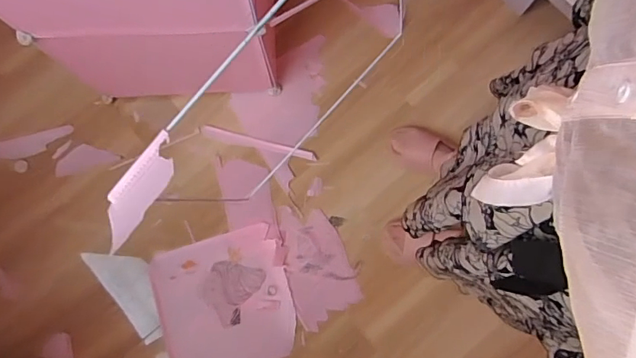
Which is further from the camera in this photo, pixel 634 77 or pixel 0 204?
pixel 0 204

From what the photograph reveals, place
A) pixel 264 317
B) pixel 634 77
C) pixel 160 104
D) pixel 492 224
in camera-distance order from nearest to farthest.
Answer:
pixel 634 77 < pixel 492 224 < pixel 264 317 < pixel 160 104

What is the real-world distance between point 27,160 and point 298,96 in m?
0.777

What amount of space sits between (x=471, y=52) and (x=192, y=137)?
0.835 metres

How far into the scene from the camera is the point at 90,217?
1.248m

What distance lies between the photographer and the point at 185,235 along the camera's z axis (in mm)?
1265

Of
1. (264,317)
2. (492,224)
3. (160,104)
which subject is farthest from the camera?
(160,104)

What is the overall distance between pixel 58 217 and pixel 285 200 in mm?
612

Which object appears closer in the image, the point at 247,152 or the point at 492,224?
the point at 492,224

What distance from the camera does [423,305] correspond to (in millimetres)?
1175

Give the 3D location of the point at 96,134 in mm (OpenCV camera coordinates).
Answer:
(-624, -126, 1304)

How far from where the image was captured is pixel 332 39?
51.14 inches

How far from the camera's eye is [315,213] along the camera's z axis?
48.92 inches

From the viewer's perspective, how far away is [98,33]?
94.2 cm

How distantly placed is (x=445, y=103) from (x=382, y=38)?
257 millimetres

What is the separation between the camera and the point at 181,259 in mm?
1211

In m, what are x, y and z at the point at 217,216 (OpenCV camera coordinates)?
(-0.266, 0.100, 1.225)

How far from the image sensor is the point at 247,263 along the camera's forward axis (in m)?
1.205

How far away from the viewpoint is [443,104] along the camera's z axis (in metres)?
1.311

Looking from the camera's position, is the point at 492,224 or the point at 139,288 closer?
the point at 492,224

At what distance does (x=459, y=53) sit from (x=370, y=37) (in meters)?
0.266

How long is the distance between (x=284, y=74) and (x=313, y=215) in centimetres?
40.4

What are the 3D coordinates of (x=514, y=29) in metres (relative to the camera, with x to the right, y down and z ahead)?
(0.572, -0.432, 1.341)
